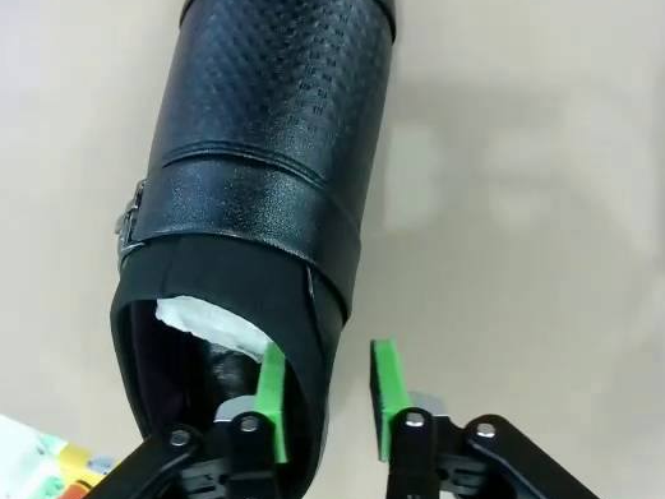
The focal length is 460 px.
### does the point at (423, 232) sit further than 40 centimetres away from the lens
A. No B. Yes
A

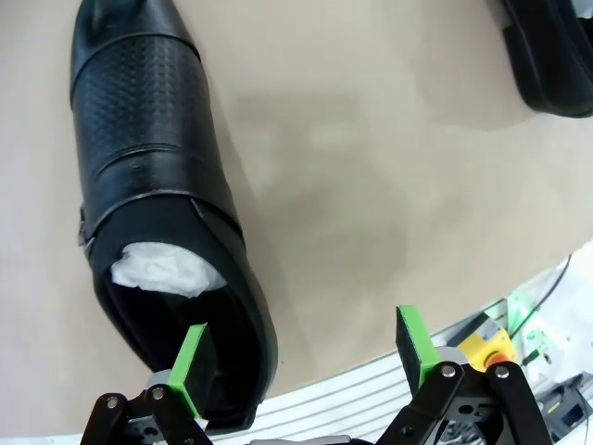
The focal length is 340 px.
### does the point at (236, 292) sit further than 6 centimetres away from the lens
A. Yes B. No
A

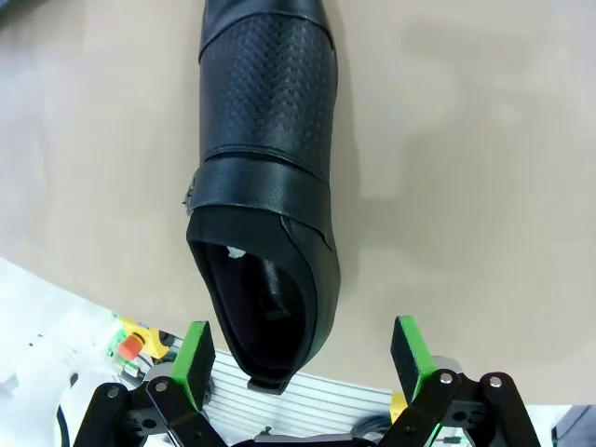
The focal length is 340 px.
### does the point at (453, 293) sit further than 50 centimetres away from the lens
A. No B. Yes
A

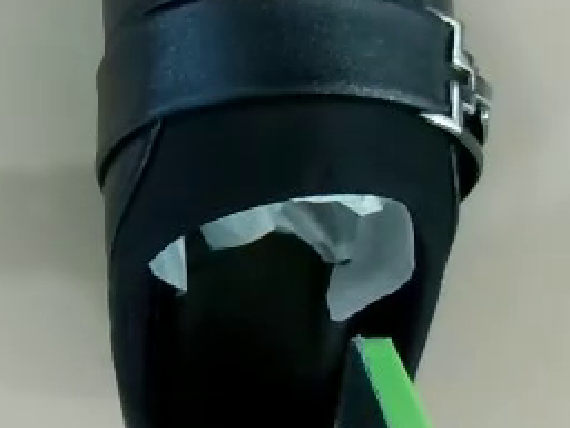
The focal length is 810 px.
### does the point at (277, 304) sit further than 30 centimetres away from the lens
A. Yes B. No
B

